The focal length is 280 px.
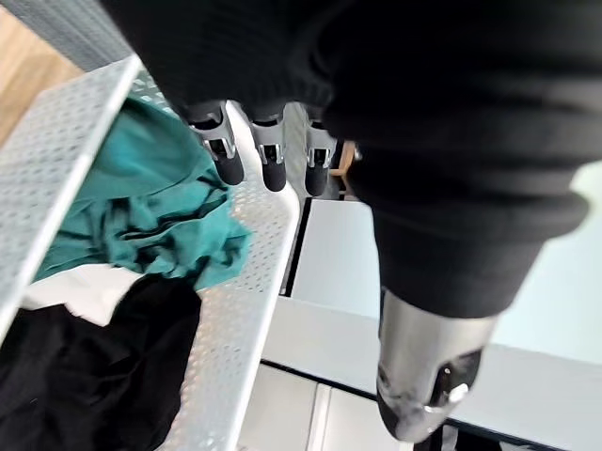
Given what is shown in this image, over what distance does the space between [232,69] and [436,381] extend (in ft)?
0.380

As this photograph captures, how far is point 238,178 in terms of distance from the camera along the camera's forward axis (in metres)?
0.155

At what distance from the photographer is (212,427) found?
0.973ft

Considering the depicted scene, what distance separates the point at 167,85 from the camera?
0.075 meters

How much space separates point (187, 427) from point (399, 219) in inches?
13.64

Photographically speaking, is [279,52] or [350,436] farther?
[350,436]

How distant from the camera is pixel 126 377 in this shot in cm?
26.0

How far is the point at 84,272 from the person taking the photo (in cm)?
24.9

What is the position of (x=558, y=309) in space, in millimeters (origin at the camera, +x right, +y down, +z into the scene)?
(1018, 304, 1143)

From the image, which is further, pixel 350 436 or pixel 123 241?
pixel 350 436

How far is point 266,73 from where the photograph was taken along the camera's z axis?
0.211 ft

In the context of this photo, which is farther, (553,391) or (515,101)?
(553,391)

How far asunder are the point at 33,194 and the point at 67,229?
0.074 metres

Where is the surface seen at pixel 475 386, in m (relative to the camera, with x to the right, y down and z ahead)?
(0.183, 0.166, 0.308)

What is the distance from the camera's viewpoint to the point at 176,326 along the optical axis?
0.299 m

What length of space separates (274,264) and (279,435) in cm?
35.7

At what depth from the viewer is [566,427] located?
27.5cm

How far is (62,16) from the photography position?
53.3cm

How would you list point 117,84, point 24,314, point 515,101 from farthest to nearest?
point 24,314, point 117,84, point 515,101

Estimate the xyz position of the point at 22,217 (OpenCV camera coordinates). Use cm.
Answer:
(-14.4, -0.9, 14.2)

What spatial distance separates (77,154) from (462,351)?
0.191 meters

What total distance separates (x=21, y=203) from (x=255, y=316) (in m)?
0.231

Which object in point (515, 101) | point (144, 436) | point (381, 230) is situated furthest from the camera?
point (144, 436)
